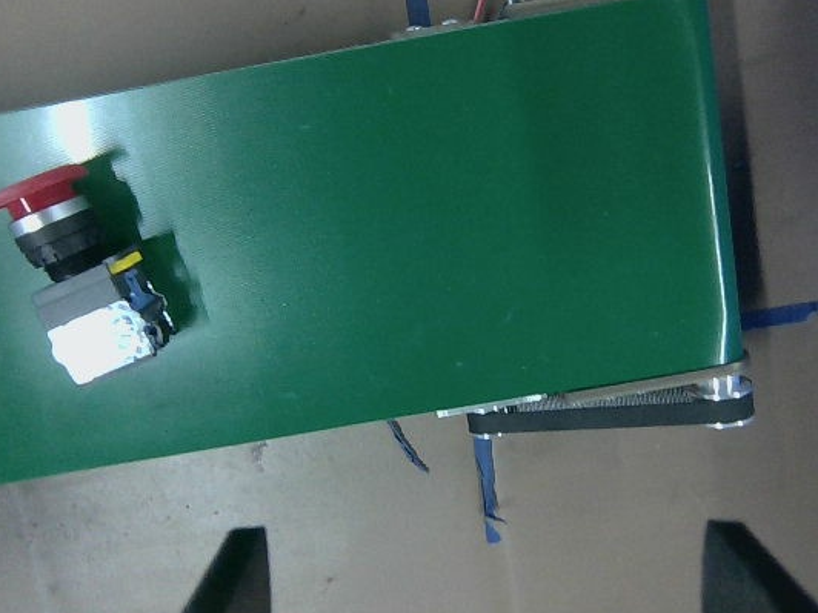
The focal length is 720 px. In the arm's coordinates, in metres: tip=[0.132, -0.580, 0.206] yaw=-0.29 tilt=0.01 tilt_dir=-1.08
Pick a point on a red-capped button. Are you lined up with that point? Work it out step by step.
Red-capped button: at (48, 189)
Going straight down, the gripper lands at: (456, 382)
Offset right in the picture ~ -0.154 m
Offset up in the picture ~ 0.082 m
Picture right, in the arm's axes = (cos(yaw), sin(yaw)) = (cos(-0.29), sin(-0.29)) = (0.958, -0.286)
Picture up, in the arm's axes = (-sin(yaw), cos(yaw)) = (0.286, 0.958)
Move = offset right * picture right + offset up * picture up = -0.154 * (0.958, -0.286) + 0.082 * (0.286, 0.958) = (-0.124, 0.123) m
Target = tip + move = (0.132, -0.580) + (-0.124, 0.123) = (0.008, -0.457) m
Distance to move = sqrt((-0.124)**2 + 0.123**2) = 0.175 m
Lined up (within 0.02 m)? 0.175 >= 0.02, so no
